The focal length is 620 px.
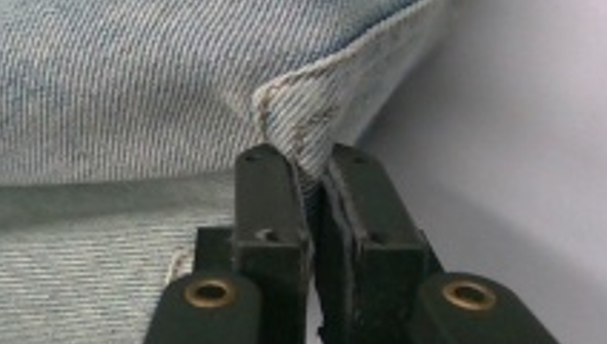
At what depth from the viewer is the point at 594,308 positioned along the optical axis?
0.530ft

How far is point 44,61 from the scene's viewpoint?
0.121 meters

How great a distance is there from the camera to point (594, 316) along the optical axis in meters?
0.161

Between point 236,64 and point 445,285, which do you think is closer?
point 445,285

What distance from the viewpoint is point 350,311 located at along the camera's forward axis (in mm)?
82

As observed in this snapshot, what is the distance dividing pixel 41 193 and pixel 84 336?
1.79 inches

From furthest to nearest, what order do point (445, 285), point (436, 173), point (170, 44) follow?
point (436, 173), point (170, 44), point (445, 285)

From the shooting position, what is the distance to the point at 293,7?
12.4 cm

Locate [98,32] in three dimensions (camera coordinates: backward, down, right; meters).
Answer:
(-0.121, -0.028, -0.041)

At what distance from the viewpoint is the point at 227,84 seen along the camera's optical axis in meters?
0.123

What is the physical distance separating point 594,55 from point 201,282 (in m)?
0.165

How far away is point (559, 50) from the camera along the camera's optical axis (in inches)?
7.93

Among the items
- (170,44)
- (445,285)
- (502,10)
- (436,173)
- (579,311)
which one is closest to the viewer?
(445,285)

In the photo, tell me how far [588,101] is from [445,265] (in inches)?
2.56

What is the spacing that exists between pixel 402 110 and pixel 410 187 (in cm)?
2.9

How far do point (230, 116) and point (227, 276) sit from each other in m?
0.059

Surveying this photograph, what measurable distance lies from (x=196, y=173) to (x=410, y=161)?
0.081 metres

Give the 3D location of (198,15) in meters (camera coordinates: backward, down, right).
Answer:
(-0.122, -0.031, -0.021)

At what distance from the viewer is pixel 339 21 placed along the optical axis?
0.127 metres

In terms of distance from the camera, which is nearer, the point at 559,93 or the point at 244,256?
the point at 244,256

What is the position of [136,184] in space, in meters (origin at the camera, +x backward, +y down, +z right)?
(-0.152, 0.003, -0.042)

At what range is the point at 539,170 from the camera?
7.22 inches

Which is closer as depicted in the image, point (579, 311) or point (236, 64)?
point (236, 64)
